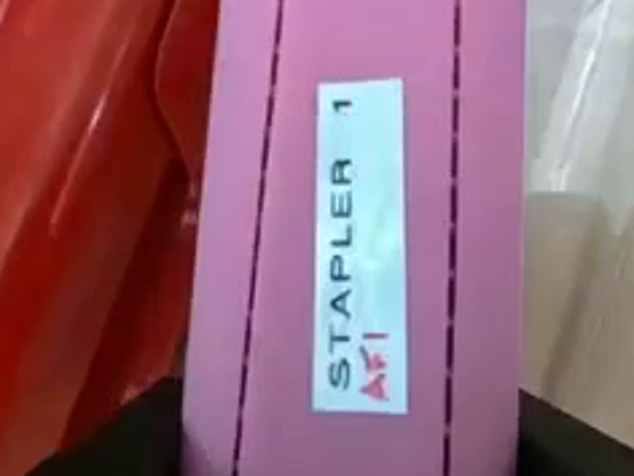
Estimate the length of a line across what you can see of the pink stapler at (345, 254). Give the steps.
Real size ≈ 3.2 cm
Edge pixels: (200, 246), (519, 265)
Apparent size = √((519 - 200)² + (265 - 246)²) = 320 px
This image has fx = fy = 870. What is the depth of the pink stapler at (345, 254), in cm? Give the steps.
Depth = focal length · real size / apparent size = 870 · 3.2 / 320 = 8.7 cm
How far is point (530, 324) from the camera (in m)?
0.170
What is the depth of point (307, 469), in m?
0.082
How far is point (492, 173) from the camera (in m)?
0.086
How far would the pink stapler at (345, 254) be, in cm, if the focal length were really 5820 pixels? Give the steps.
Depth = focal length · real size / apparent size = 5820 · 3.2 / 320 = 58.2 cm
